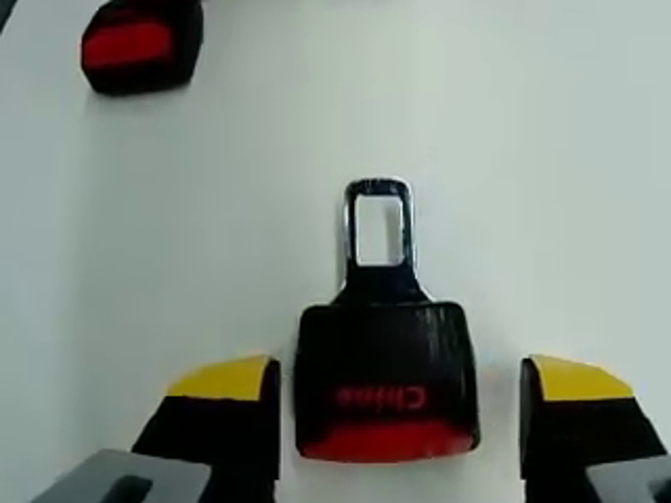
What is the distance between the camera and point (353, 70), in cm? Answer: 17.6 cm
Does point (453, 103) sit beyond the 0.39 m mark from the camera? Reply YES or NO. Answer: NO
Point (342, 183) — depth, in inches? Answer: 6.3 in
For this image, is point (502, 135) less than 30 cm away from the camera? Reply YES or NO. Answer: YES
